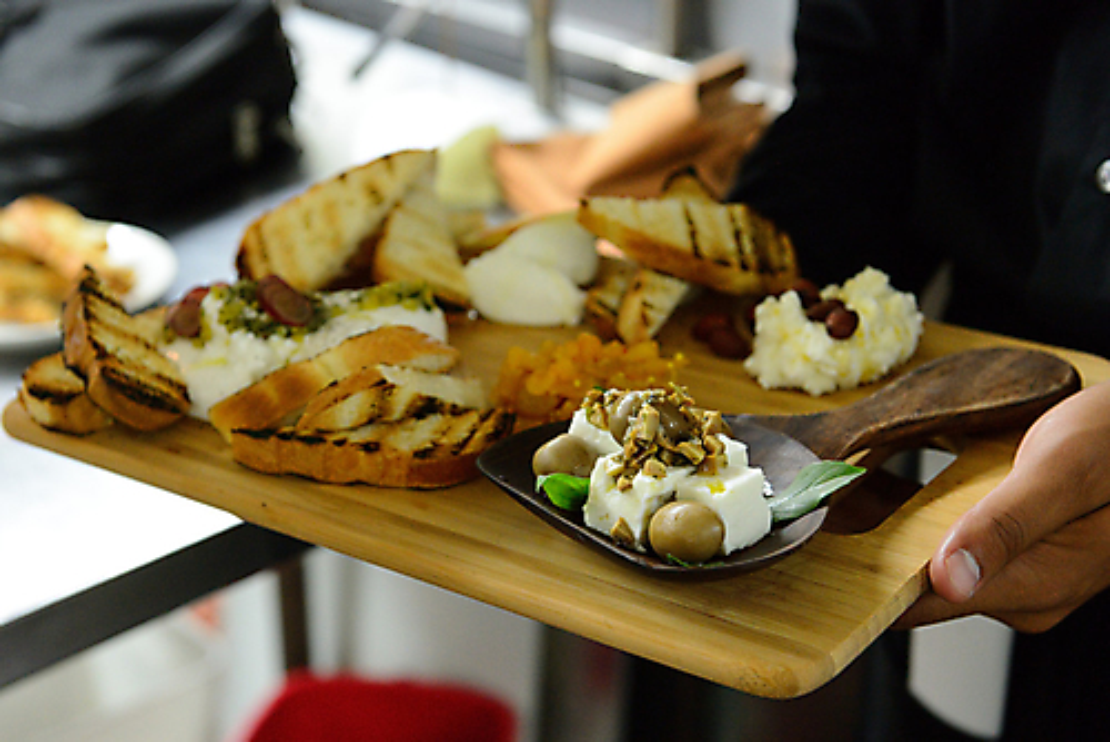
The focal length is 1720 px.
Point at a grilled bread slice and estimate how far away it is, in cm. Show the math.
Location: (380, 449)
Endpoints: (234, 458), (509, 432)
Span in the image = √((509 − 234)² + (458 − 432)²) = 276 px
Actual span ≈ 10.7 cm
Depth = focal length × actual span / span in the image = 1720 × 10.7 / 276 = 66.7 cm
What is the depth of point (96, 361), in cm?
69.2
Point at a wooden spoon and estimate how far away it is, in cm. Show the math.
Location: (829, 436)
Endpoints: (540, 516), (1077, 374)
Span in the image = √((1077 − 540)² + (516 − 374)²) = 555 px
Actual span ≈ 22.1 cm
Depth = focal length × actual span / span in the image = 1720 × 22.1 / 555 = 68.5 cm
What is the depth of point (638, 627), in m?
0.59
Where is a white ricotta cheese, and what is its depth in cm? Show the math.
Location: (276, 352)
Endpoints: (180, 367), (440, 309)
Span in the image = √((440 − 180)² + (367 − 309)²) = 266 px
Actual span ≈ 11.1 cm
Depth = focal length × actual span / span in the image = 1720 × 11.1 / 266 = 71.8 cm
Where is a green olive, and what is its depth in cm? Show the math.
Location: (687, 532)
Endpoints: (649, 525), (722, 538)
Span in the image = √((722 − 649)² + (538 − 525)²) = 74 px
Actual span ≈ 2.5 cm
Depth = focal length × actual span / span in the image = 1720 × 2.5 / 74 = 58.1 cm
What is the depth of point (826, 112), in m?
0.84
